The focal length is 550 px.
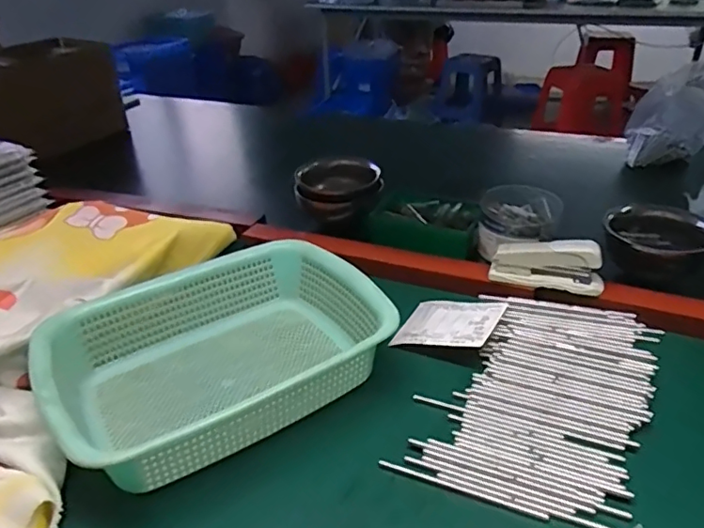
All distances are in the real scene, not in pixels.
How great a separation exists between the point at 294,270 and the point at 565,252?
30.7cm

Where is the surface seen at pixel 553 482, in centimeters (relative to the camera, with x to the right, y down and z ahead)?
(16.0, 17.3, 43.5)

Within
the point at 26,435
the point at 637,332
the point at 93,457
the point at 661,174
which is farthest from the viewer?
the point at 661,174

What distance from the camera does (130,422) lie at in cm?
52.5

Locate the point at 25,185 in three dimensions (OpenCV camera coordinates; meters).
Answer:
(-0.494, -0.119, 0.848)

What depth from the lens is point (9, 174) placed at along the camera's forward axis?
0.827 m

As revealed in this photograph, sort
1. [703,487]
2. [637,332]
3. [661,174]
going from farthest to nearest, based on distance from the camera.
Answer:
[661,174] → [637,332] → [703,487]

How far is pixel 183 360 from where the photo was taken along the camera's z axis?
587mm

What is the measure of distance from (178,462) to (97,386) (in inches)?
6.58

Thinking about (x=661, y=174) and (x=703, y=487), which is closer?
(x=703, y=487)

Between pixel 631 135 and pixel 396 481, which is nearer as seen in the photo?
pixel 396 481

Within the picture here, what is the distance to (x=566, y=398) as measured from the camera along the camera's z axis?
0.499m

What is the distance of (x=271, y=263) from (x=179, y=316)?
0.381ft

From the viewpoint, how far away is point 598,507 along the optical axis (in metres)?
0.416

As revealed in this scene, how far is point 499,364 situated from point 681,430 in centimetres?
16.1

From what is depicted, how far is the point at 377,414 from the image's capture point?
20.02 inches

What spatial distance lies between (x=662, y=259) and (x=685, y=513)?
342 mm

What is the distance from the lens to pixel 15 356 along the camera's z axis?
1.675 ft

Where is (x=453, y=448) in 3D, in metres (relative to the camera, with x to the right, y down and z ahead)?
(0.086, 0.156, 0.466)

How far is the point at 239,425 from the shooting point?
45.1cm

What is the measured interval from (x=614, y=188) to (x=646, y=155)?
0.298 ft

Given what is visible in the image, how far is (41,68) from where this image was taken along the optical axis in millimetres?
1075

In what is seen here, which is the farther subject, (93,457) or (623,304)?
(623,304)
